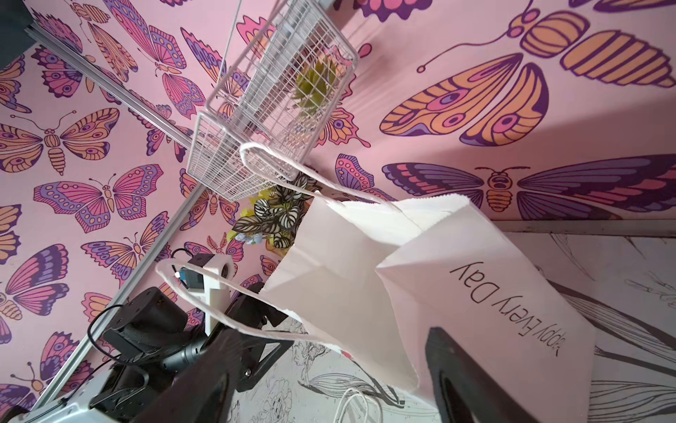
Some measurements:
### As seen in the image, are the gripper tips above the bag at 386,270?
no

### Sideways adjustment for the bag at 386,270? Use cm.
3.4 cm right

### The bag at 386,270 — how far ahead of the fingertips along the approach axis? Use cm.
5.8 cm

